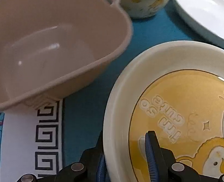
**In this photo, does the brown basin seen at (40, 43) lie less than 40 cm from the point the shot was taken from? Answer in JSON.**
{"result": true}

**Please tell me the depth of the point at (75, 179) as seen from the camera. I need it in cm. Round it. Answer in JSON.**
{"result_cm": 7}

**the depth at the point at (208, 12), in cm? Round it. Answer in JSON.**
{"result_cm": 27}

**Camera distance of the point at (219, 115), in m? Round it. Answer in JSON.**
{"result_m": 0.15}

